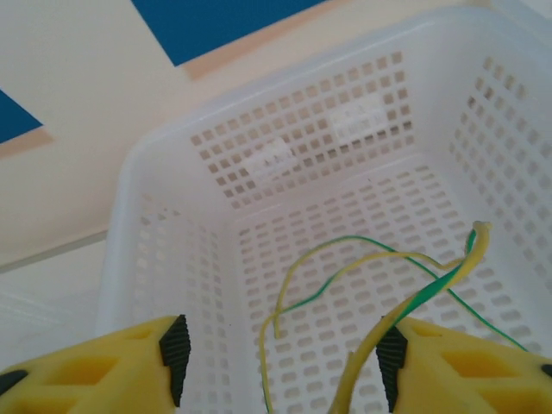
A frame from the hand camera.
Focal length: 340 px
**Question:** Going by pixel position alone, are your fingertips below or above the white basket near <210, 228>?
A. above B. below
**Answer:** B.

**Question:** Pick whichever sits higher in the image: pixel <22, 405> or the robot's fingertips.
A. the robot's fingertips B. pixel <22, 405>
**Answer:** A.

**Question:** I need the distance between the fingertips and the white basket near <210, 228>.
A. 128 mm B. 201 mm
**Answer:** B.

